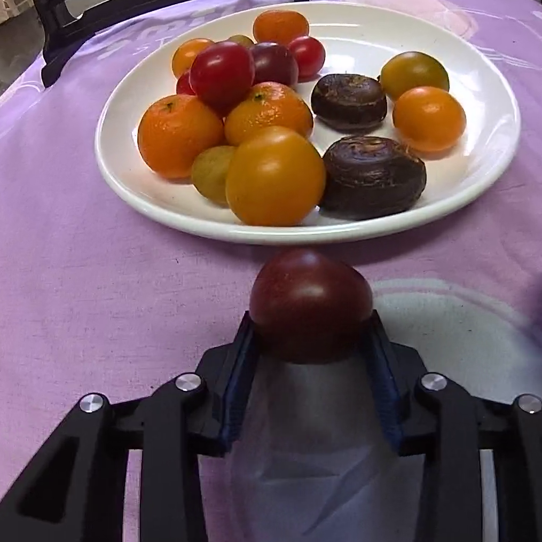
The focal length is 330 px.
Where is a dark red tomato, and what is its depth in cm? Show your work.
Pixel: (311, 302)
Endpoints: (252, 288), (361, 330)
Span in the image = √((361 - 252)² + (330 - 288)²) = 117 px
True span ≈ 3.7 cm
Distance = focal length × true span / span in the image = 330 × 3.7 / 117 = 10.4 cm
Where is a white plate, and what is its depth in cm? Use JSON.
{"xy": [485, 166], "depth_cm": 12.7}
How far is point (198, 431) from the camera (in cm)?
6.5
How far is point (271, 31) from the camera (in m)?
0.212
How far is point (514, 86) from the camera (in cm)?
21.4
